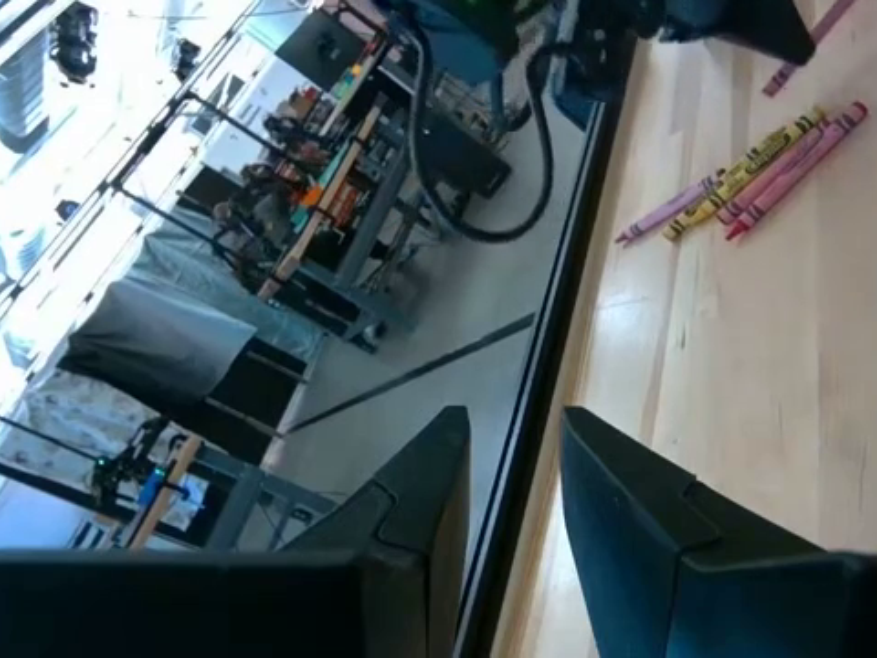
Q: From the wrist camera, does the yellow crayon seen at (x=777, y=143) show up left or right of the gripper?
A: Right.
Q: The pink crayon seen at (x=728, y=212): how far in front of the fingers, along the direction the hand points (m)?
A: 0.260 m.
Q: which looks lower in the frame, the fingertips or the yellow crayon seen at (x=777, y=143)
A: The fingertips.
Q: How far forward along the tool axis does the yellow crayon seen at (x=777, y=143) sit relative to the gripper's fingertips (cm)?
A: 26.7 cm.
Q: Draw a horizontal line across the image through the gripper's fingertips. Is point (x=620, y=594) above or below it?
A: Below.
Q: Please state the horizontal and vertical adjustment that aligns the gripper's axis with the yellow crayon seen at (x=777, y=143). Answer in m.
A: 0.172 m to the right, then 0.043 m up.
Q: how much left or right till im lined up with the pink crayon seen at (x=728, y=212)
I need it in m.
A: 0.146 m to the right.
